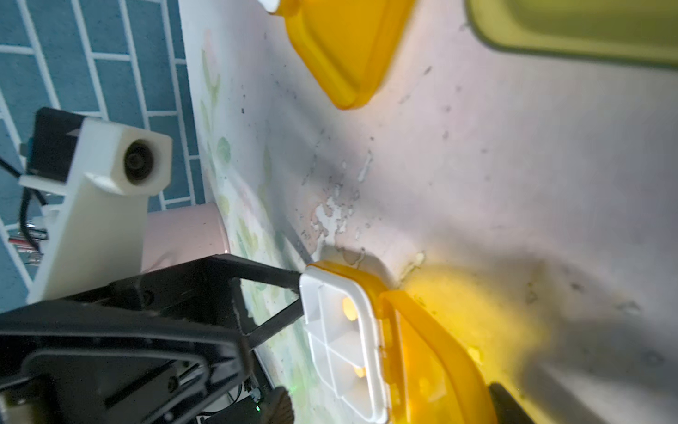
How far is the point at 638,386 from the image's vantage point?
0.208 ft

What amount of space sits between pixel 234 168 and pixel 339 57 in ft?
0.684

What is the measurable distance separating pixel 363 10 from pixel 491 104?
0.061 m

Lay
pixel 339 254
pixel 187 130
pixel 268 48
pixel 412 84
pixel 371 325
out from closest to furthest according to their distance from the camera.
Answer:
pixel 412 84 < pixel 371 325 < pixel 339 254 < pixel 268 48 < pixel 187 130

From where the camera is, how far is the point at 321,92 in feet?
0.498

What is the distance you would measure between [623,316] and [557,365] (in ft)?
0.077

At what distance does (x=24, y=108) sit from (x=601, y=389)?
0.564m

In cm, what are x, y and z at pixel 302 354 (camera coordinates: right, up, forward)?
(-2.7, -10.7, 25.3)

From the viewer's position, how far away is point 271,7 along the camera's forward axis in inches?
5.95

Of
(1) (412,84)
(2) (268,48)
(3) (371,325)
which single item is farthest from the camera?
(2) (268,48)

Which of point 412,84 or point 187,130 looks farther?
point 187,130

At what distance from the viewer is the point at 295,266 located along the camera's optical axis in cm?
22.8

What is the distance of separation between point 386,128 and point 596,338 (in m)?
0.089

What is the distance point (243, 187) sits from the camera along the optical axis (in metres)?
0.299

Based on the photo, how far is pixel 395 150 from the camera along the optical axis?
0.116 m

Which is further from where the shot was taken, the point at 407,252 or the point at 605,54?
the point at 407,252

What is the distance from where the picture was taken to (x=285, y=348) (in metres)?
0.290

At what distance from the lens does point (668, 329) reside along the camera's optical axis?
57mm

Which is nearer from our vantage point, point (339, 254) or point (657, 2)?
point (657, 2)

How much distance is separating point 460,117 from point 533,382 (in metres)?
0.077

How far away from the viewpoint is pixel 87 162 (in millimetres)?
154

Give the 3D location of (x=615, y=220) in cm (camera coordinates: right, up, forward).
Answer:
(6.1, -0.2, 6.2)

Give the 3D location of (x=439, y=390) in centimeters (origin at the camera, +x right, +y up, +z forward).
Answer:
(3.1, -5.1, 9.1)
